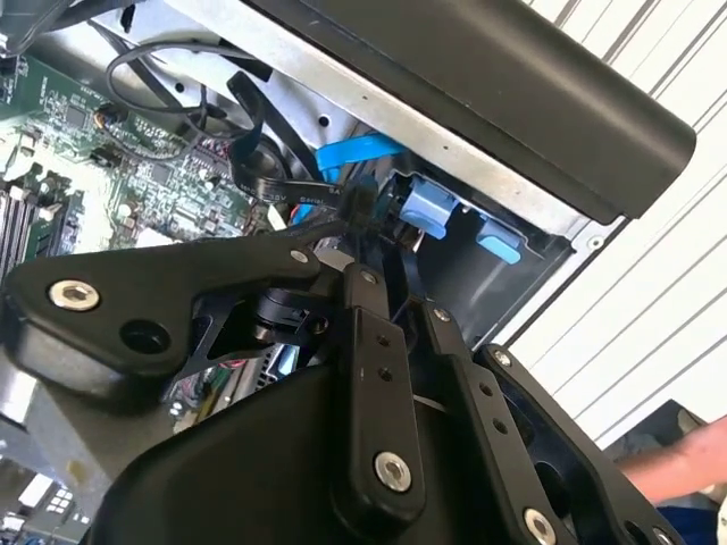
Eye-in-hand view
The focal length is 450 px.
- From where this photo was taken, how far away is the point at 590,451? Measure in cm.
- Close to 9.7 cm.
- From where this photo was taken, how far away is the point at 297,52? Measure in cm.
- Close to 12.4 cm.
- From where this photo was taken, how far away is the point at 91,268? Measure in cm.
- Close to 7.6 cm.
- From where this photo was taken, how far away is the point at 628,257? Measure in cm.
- Close to 33.5 cm.
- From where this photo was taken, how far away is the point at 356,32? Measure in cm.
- Close to 12.0 cm.
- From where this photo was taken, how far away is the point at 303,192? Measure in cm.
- Close to 12.7 cm.
